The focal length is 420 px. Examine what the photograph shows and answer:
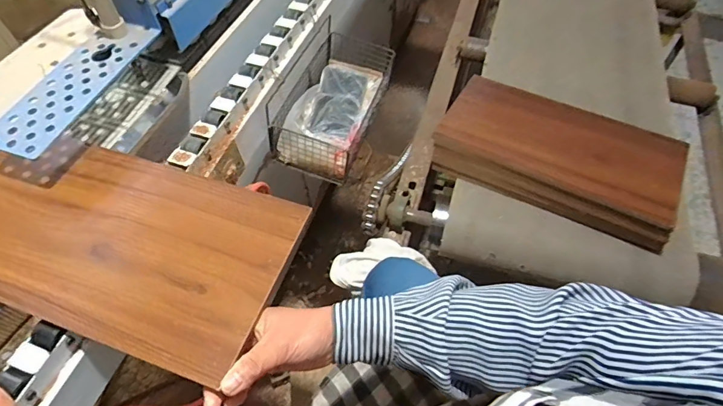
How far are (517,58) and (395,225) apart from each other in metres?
0.581

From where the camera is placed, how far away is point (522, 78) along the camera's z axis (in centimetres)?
110.7

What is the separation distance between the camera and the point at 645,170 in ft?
2.286

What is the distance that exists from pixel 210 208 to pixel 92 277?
126 mm

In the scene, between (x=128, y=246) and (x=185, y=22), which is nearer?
(x=128, y=246)

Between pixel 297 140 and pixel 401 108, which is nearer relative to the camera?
pixel 297 140

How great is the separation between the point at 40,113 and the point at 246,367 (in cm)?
36.8

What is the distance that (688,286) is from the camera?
0.668 meters

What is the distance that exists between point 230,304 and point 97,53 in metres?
0.373

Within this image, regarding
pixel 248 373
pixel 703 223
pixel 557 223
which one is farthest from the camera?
pixel 703 223

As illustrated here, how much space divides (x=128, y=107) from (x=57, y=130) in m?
0.123

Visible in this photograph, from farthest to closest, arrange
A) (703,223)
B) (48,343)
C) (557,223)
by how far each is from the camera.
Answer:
(703,223), (557,223), (48,343)

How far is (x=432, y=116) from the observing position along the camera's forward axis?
101.7 centimetres

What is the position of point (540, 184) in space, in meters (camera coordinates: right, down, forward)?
(0.296, -0.031, 0.699)

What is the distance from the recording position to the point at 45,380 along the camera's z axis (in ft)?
1.255

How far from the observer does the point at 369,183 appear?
1.704 m

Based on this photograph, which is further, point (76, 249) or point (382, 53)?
point (382, 53)

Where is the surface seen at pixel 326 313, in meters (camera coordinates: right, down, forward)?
(-0.034, 0.107, 0.406)

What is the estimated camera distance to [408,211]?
817 mm

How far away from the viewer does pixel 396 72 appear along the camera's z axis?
2109 millimetres

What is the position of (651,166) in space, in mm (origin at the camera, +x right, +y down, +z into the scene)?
(483, -61, 702)

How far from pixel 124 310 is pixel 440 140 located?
55.8 centimetres

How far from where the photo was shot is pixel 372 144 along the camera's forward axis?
183.0 centimetres
